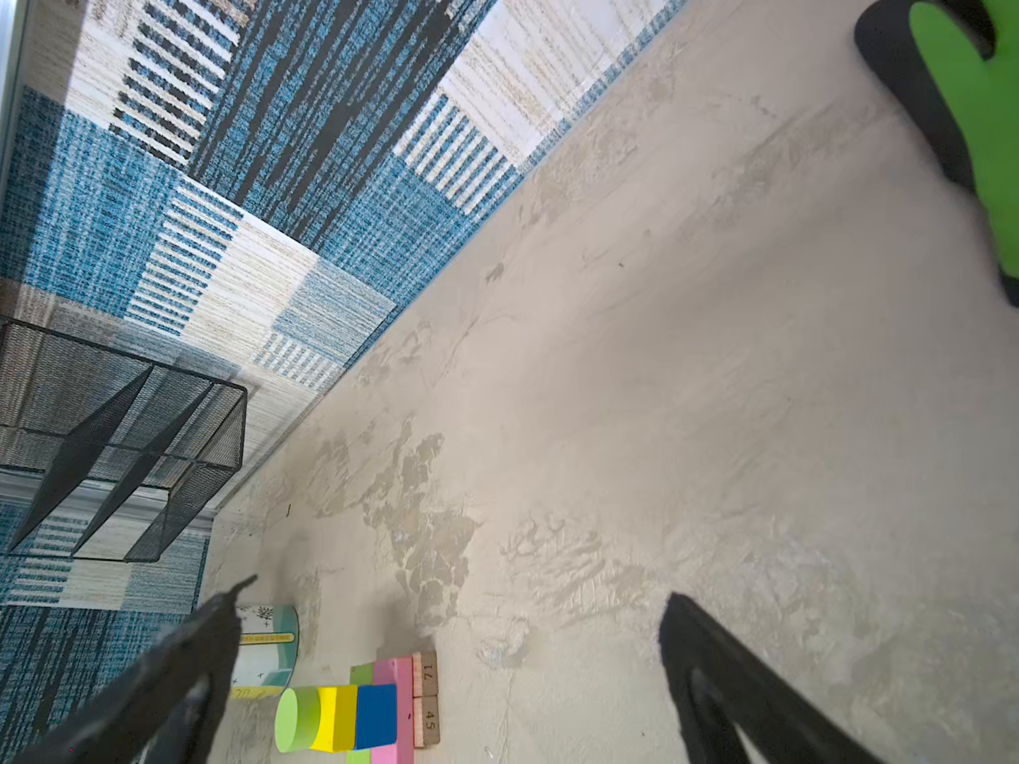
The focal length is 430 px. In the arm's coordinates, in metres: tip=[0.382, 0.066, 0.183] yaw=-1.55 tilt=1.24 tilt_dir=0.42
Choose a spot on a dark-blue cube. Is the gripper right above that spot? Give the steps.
Dark-blue cube: pixel (378, 697)
Spot straight below the gripper: (731, 651)
Gap right in the picture ≈ -0.200 m
Gap up in the picture ≈ -0.016 m
Picture right, in the arm's axes = (cos(yaw), sin(yaw)) = (cos(-1.55), sin(-1.55)) = (0.021, -1.000)
Picture up, in the arm's axes = (-sin(yaw), cos(yaw)) = (1.000, 0.021)
Move = gap right × picture right + gap up × picture up = -0.200 × (0.021, -1.000) + (-0.016) × (1.000, 0.021) = (-0.020, 0.200) m
New position = tip + move = (0.382, 0.066) + (-0.020, 0.200) = (0.362, 0.266) m
Distance to move = √((-0.020)² + 0.200²) = 0.201 m
Lined up (within 0.02 m)? 0.201 ≥ 0.02, so no
